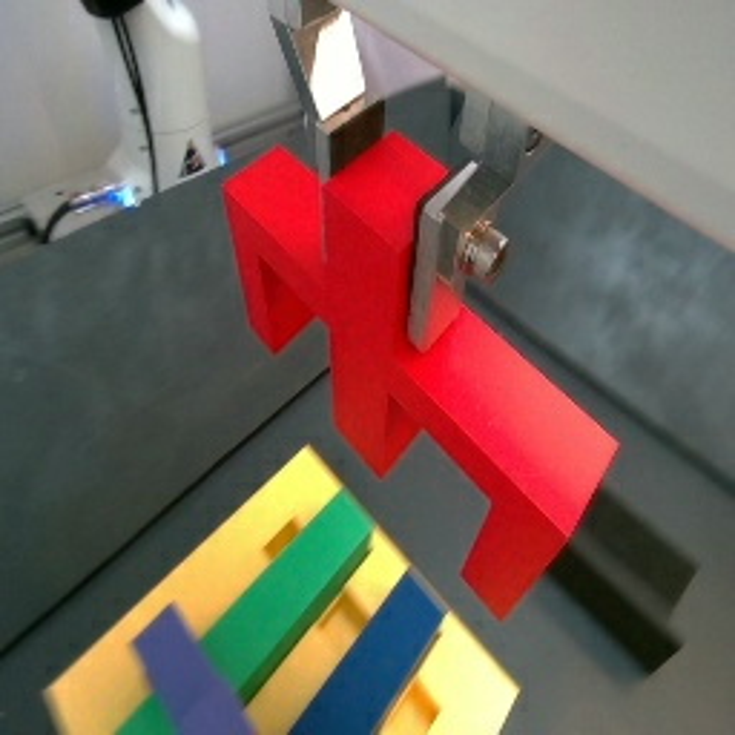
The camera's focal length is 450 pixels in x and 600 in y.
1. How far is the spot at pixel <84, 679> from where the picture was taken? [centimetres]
About 30.1 cm.
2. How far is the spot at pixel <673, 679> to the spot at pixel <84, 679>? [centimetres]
That's roughly 47.4 cm.
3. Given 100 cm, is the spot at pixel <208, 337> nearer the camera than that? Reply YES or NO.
YES.
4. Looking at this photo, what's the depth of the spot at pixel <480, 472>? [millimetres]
132 mm.
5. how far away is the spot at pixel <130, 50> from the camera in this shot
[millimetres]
About 486 mm from the camera.
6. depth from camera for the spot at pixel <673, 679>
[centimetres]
It's about 39.3 cm away.
